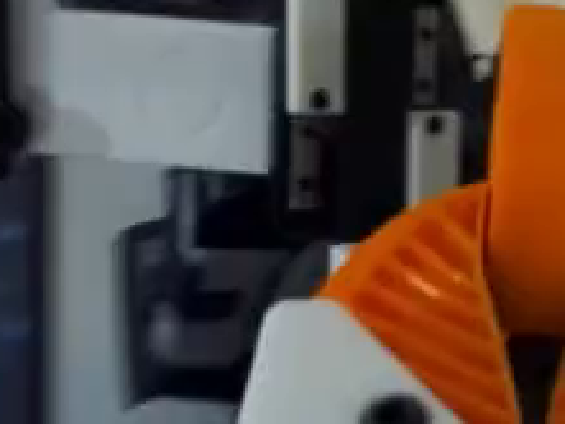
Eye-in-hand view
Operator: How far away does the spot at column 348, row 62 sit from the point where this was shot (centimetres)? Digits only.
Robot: 33.4
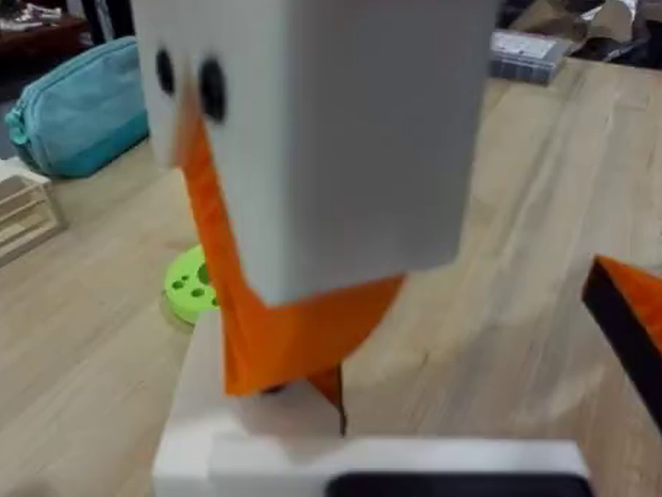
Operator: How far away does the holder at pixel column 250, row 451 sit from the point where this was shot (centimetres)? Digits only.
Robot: 9.7
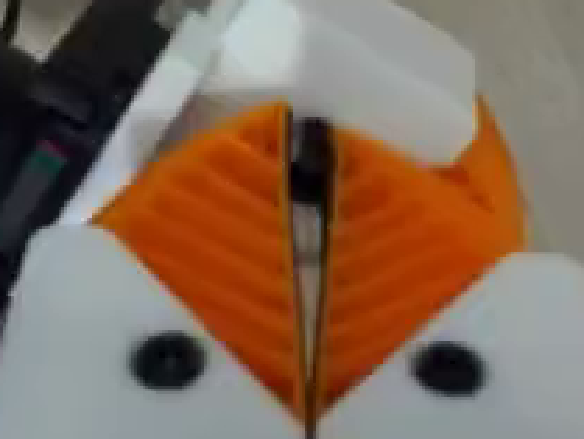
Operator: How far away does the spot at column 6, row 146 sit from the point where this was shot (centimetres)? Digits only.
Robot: 20.1
